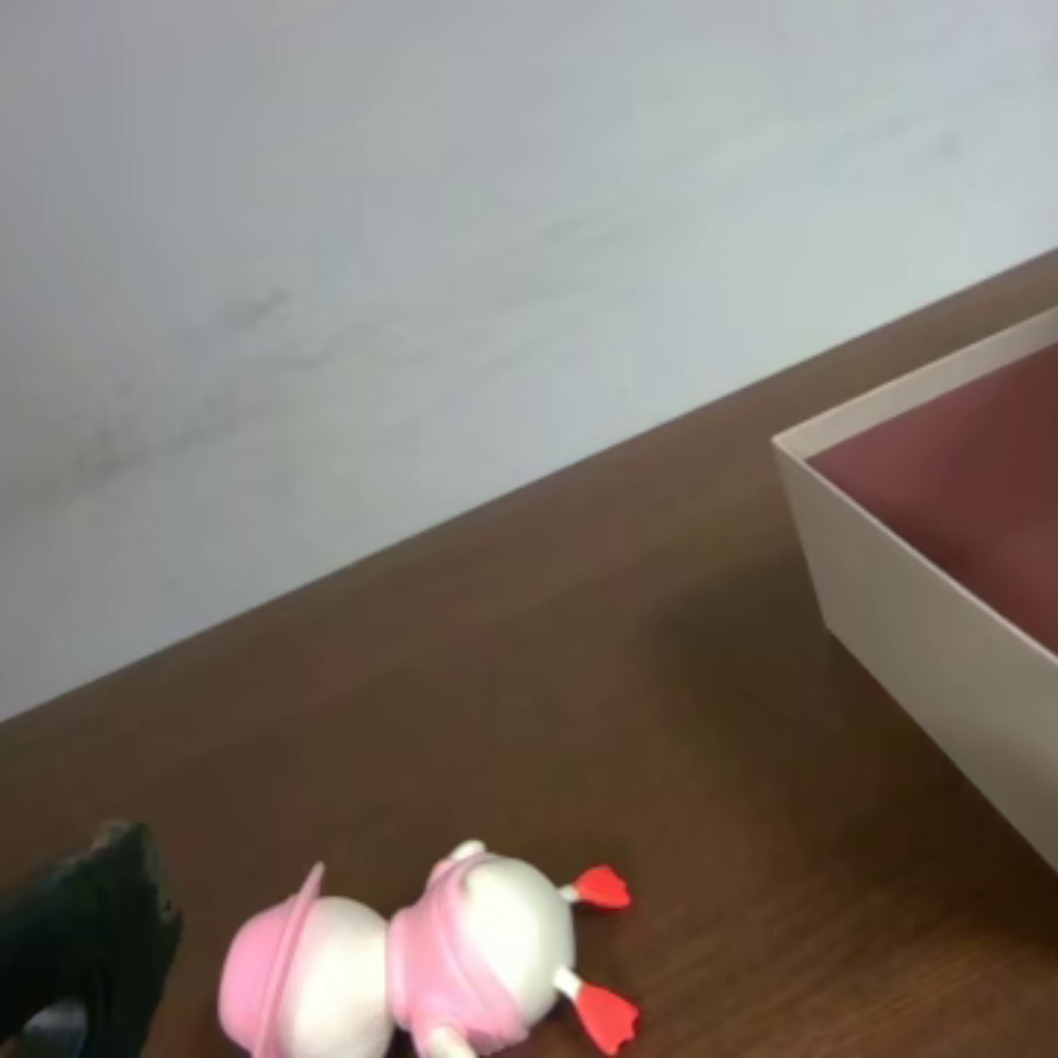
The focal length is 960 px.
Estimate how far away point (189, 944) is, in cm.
37.0
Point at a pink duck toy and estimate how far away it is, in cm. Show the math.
Pixel: (451, 974)
Edge pixels: (230, 949), (574, 949)
Size in the image = 574 - 230 = 344 px
Real size: about 10.3 cm
Depth = focal length * real size / size in the image = 960 * 10.3 / 344 = 28.7 cm
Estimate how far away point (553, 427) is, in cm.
63.2
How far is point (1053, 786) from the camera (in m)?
0.255
